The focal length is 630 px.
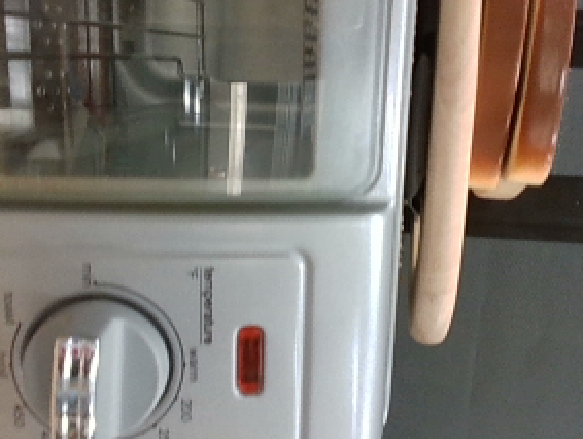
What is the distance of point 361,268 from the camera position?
167mm

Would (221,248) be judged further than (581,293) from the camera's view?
No

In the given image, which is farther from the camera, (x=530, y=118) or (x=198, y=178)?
(x=530, y=118)

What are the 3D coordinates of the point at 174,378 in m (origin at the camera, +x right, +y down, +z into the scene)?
(-0.031, 0.041, 0.167)

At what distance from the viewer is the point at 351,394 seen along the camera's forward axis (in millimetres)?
174

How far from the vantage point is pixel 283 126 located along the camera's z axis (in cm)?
16.6

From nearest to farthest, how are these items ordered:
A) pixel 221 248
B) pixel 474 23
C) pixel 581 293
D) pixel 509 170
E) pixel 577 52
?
pixel 221 248, pixel 474 23, pixel 509 170, pixel 577 52, pixel 581 293

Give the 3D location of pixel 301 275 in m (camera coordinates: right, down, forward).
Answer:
(0.003, 0.015, 0.164)

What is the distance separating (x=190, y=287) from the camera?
6.39 inches

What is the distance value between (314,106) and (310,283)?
46 mm

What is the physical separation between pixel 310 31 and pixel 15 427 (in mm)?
129

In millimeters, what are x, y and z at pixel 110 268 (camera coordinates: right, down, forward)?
(-46, 12, 160)

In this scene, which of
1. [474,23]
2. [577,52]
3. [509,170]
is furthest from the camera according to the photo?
[577,52]

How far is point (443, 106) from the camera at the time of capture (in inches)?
7.19

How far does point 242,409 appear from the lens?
17.0cm

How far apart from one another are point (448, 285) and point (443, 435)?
14.45 inches

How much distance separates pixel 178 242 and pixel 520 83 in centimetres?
12.2

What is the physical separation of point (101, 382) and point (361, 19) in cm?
10.7

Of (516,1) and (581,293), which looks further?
(581,293)

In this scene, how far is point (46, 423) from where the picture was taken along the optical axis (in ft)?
0.536

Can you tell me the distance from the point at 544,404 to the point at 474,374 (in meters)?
0.057

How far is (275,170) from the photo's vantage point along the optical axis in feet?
0.542

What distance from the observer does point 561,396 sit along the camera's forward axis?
48.6cm
